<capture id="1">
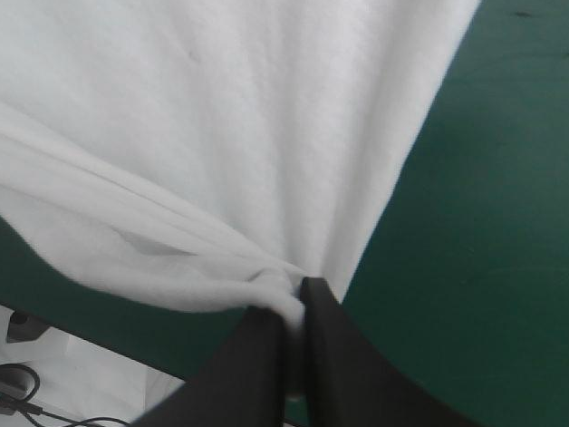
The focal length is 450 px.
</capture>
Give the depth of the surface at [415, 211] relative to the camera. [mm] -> about 155 mm
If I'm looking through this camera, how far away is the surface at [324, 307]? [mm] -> about 100 mm
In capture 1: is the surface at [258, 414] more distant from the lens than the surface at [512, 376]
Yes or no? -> no
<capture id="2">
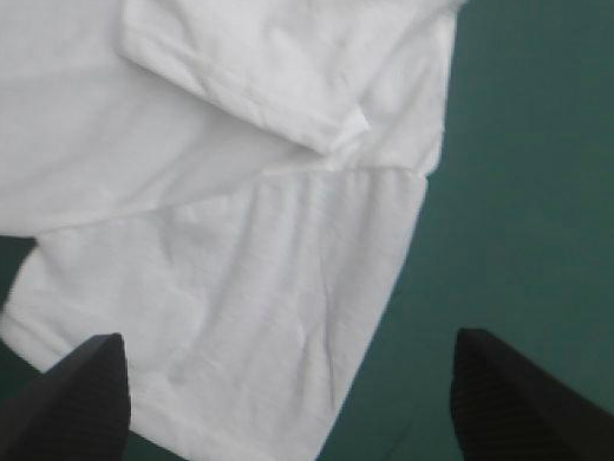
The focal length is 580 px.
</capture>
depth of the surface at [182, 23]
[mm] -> about 318 mm
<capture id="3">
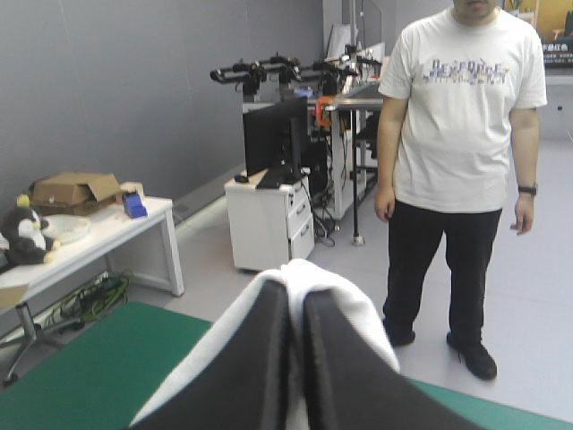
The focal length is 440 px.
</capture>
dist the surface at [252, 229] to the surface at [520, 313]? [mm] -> about 1455 mm
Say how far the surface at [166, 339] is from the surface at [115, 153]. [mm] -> about 1894 mm
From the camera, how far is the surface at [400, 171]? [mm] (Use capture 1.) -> about 148 mm
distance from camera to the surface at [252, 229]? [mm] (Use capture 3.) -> about 2622 mm
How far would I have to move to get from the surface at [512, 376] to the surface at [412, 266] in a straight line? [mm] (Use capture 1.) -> about 65 mm
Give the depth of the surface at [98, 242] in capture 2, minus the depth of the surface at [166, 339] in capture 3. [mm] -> -712 mm
